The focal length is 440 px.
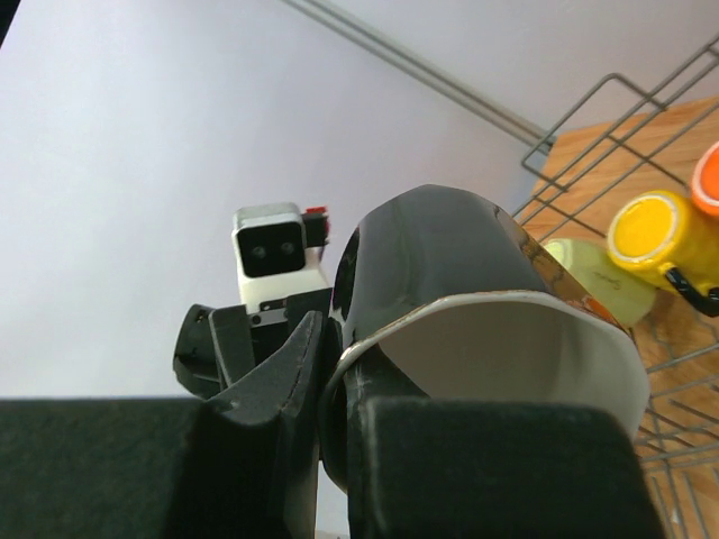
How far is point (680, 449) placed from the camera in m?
0.421

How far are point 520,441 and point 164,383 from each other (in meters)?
0.894

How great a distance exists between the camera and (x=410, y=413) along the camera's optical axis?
33 millimetres

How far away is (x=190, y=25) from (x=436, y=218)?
0.797 m

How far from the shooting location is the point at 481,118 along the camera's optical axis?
0.878m

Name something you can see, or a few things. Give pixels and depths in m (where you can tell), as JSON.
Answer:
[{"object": "yellow mug", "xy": [652, 230], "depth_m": 0.407}, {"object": "orange mug", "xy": [708, 181], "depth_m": 0.373}, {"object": "cream mug", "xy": [584, 275]}]

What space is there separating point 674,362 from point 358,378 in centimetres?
46.2

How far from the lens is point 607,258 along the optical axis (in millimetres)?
462

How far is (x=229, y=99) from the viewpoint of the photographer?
0.775 m

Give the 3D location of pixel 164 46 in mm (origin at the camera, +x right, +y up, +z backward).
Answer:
(-328, 377, -741)

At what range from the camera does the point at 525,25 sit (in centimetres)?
60.0

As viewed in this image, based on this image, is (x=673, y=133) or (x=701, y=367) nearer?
(x=701, y=367)

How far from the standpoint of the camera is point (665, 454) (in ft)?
1.388

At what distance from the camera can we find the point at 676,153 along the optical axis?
57.2 centimetres

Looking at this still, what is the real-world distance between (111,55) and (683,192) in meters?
0.879

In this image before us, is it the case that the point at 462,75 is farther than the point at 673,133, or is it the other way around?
the point at 462,75

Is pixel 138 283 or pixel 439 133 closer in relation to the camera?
pixel 138 283

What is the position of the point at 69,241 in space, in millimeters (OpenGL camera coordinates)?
(-498, 43, -751)
